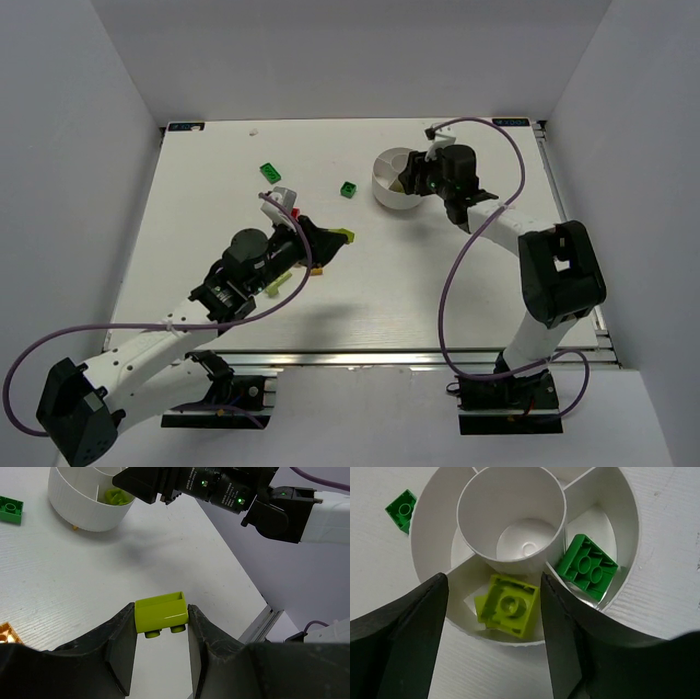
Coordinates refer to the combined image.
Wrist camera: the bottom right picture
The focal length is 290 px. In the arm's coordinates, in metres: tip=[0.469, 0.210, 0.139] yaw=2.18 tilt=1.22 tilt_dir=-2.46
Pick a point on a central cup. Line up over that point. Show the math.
Central cup: at (512, 508)
Spot straight below the gripper: (504, 591)
Gap right in the image ≈ 0.001 m
Gap up in the image ≈ 0.069 m
Image right, in the arm's axes = (cos(yaw), sin(yaw)) = (cos(2.18), sin(2.18)) = (-0.572, 0.820)
Image up, in the arm's axes = (-sin(yaw), cos(yaw)) = (-0.820, -0.572)
Move = gap right * image right + gap up * image up = 0.001 * (-0.572, 0.820) + 0.069 * (-0.820, -0.572) = (-0.057, -0.039) m
New position = tip + move = (0.469, 0.210) + (-0.057, -0.039) = (0.412, 0.171) m
Distance to move = sqrt((-0.057)^2 + (-0.039)^2) = 0.069 m
Lined up to begin with (within 0.02 m)? 0.069 >= 0.02, so no
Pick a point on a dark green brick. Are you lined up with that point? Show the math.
Dark green brick: at (586, 565)
Spot straight below the gripper: (504, 591)
Gap right in the image ≈ 0.051 m
Gap up in the image ≈ 0.021 m
Image right, in the arm's axes = (cos(yaw), sin(yaw)) = (cos(2.18), sin(2.18)) = (-0.572, 0.820)
Image up, in the arm's axes = (-sin(yaw), cos(yaw)) = (-0.820, -0.572)
Move = gap right * image right + gap up * image up = 0.051 * (-0.572, 0.820) + 0.021 * (-0.820, -0.572) = (-0.046, 0.030) m
New position = tip + move = (0.469, 0.210) + (-0.046, 0.030) = (0.423, 0.240) m
Distance to move = sqrt((-0.046)^2 + 0.030^2) = 0.055 m
Lined up (within 0.02 m)? 0.055 >= 0.02, so no
